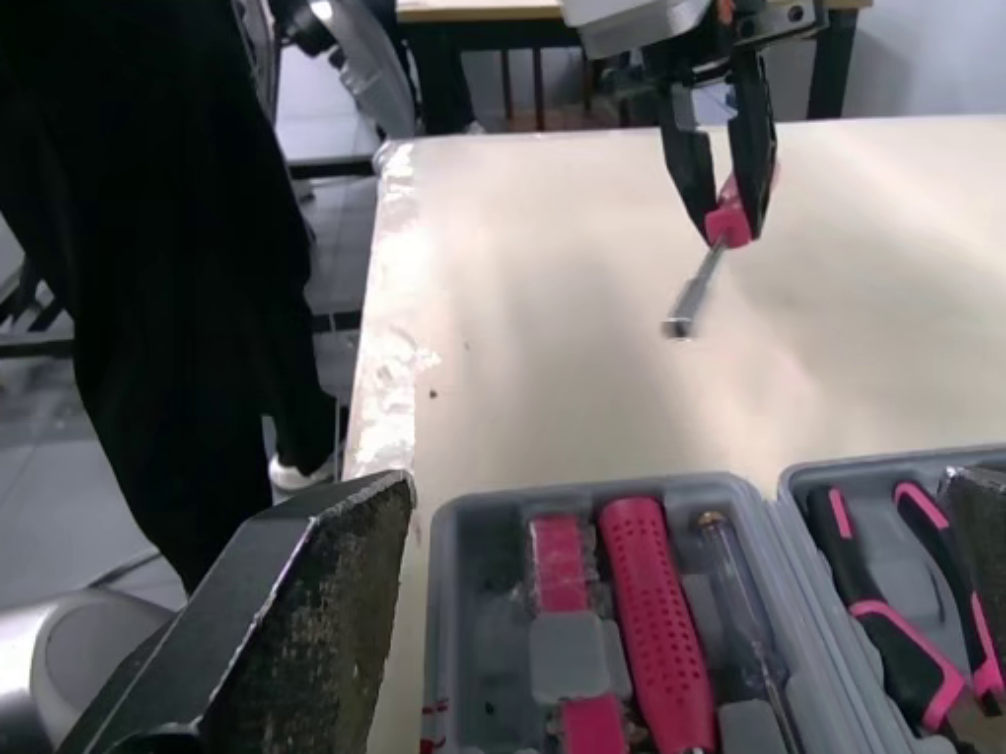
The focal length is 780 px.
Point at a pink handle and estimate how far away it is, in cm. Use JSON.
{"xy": [663, 646], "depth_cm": 23.3}
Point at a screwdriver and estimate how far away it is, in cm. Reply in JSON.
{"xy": [742, 610], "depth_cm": 25.1}
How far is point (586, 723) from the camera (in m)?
0.217
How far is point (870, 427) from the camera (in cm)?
34.3
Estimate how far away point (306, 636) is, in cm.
6.9
